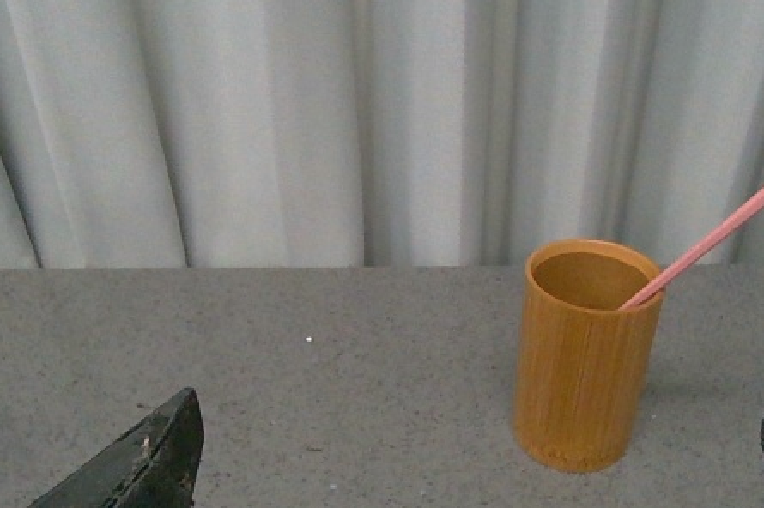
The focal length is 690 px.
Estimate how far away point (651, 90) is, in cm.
62.3
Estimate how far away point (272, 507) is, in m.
0.415
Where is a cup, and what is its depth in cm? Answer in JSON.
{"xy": [581, 347], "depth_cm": 38.5}
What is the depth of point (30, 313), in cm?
58.7
